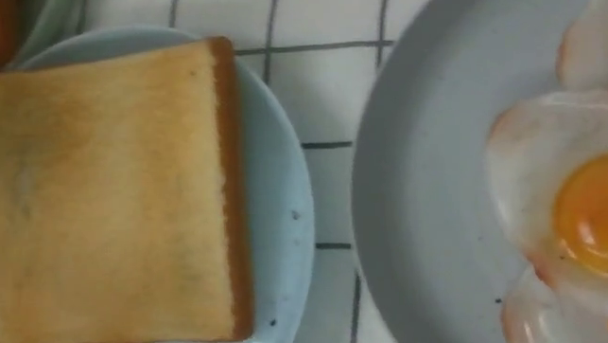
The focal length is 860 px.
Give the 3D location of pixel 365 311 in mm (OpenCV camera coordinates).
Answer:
(23, 52, 314)

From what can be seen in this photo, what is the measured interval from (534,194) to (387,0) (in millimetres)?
108

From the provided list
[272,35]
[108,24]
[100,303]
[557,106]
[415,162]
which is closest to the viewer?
[557,106]

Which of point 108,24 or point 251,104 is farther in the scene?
point 108,24

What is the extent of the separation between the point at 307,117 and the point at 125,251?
0.09 m

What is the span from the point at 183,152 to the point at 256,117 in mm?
33

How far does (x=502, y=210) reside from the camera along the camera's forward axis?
0.928ft

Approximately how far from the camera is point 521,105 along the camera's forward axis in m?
0.29

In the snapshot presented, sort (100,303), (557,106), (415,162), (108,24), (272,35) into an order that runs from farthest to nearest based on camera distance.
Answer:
(108,24) > (272,35) > (100,303) > (415,162) > (557,106)

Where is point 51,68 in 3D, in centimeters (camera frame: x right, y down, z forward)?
(-10.1, -4.1, 35.6)

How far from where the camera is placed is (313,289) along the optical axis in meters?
0.33

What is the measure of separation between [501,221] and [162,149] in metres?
0.13

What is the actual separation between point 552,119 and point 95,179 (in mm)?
176

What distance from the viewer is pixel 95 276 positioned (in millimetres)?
341

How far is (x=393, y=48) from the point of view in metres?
0.32

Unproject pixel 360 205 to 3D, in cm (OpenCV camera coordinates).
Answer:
(2.1, 1.2, 31.1)

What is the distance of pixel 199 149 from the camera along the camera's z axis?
32.6cm

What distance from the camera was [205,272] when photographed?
0.32 metres

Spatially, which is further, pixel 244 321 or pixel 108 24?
pixel 108 24

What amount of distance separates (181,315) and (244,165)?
0.206 feet

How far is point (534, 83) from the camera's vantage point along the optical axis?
0.31 meters

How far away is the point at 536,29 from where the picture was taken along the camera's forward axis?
0.31 metres

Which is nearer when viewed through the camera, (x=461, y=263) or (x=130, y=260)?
(x=461, y=263)
